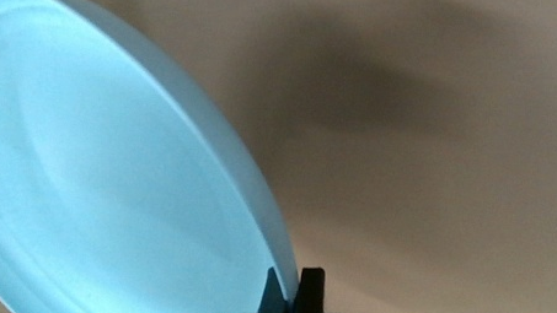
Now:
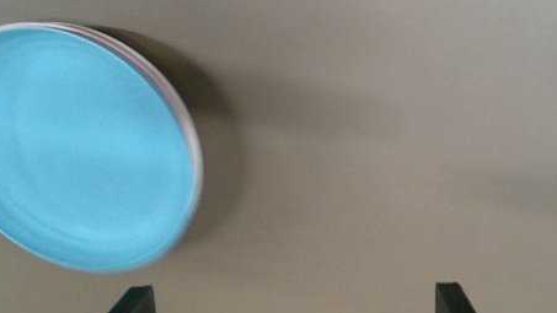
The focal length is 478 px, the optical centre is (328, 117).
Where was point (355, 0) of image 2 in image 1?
out of view
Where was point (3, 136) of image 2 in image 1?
out of view
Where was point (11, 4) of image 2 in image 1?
out of view
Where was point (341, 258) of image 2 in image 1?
hidden
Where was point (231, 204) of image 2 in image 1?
hidden
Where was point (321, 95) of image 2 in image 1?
out of view
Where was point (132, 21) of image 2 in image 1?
out of view
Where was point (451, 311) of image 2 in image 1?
on the gripper
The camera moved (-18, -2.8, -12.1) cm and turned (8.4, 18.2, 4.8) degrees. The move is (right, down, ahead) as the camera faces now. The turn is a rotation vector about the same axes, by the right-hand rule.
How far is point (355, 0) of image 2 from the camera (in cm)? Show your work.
Same point in image 1: out of view, so can't triangulate
Depth by eye: about 32.9 cm
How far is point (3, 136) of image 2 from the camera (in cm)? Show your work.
Same point in image 1: out of view, so can't triangulate
Depth by eye: about 38.1 cm
